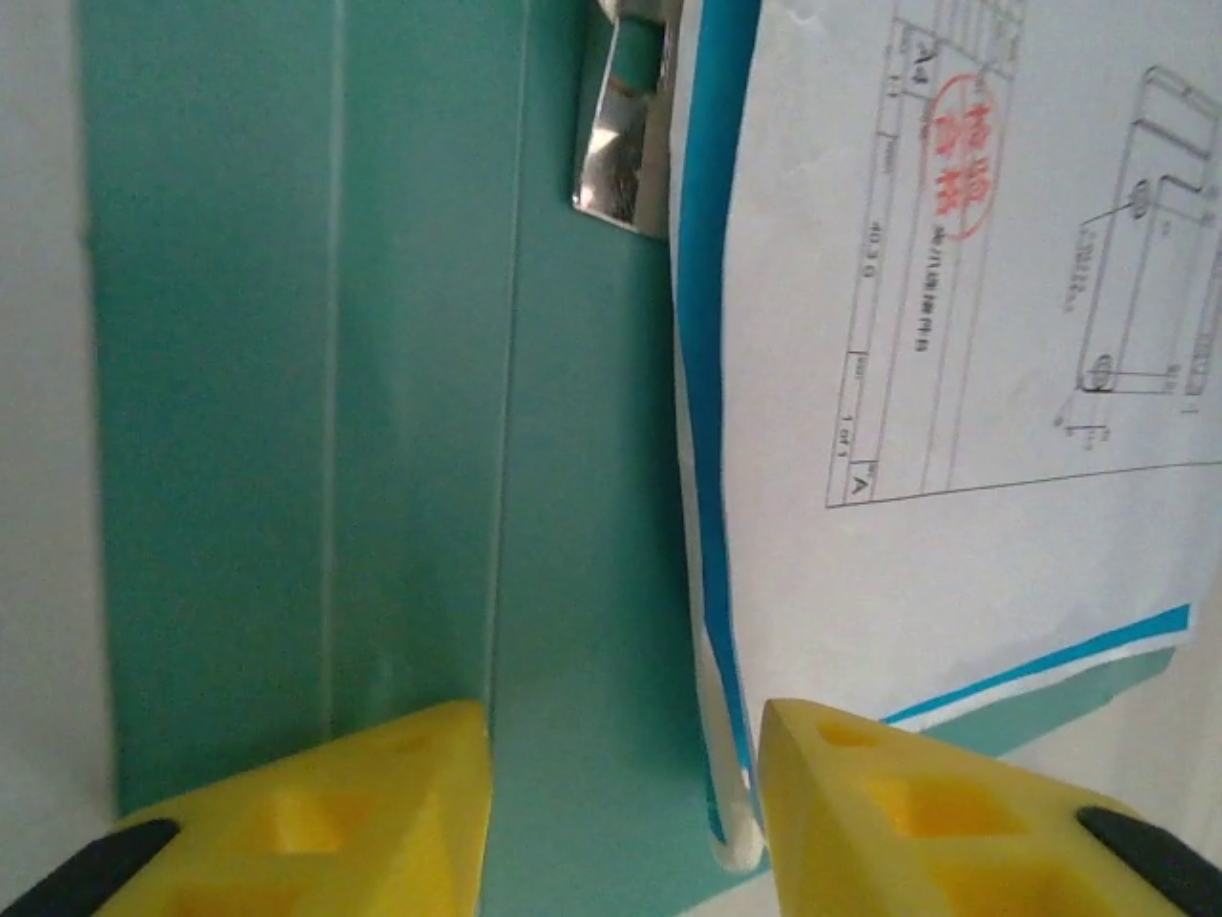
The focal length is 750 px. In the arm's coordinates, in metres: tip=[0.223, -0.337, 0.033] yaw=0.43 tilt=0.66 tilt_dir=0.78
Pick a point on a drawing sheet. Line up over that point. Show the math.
Drawing sheet: pixel (974, 316)
Going straight down, the gripper lands at: (554, 681)
Gap right in the picture: about 0.086 m
Gap up in the picture: about 0.048 m
Picture right, in the arm's axes = (cos(yaw), sin(yaw)) = (cos(0.43), sin(0.43)) = (0.909, 0.417)
Picture up, in the arm's axes = (-sin(yaw), cos(yaw)) = (-0.417, 0.909)
Move = gap right * picture right + gap up * picture up = 0.086 * (0.909, 0.417) + 0.048 * (-0.417, 0.909) = (0.058, 0.079) m
New position = tip + move = (0.223, -0.337) + (0.058, 0.079) = (0.281, -0.258) m
Length of the move = sqrt(0.058^2 + 0.079^2) = 0.098 m
Lined up before moving (within 0.02 m)? 0.098 >= 0.02, so no
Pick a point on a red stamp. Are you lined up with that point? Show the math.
Red stamp: pixel (965, 119)
Going straight down, the gripper lands at: (554, 681)
Gap right in the picture: about 0.076 m
Gap up in the picture: about 0.080 m
Picture right, in the arm's axes = (cos(yaw), sin(yaw)) = (cos(0.43), sin(0.43)) = (0.909, 0.417)
Picture up, in the arm's axes = (-sin(yaw), cos(yaw)) = (-0.417, 0.909)
Move = gap right * picture right + gap up * picture up = 0.076 * (0.909, 0.417) + 0.080 * (-0.417, 0.909) = (0.036, 0.104) m
New position = tip + move = (0.223, -0.337) + (0.036, 0.104) = (0.259, -0.233) m
Length of the move = sqrt(0.036^2 + 0.104^2) = 0.110 m
Lined up (within 0.02 m)? 0.110 >= 0.02, so no
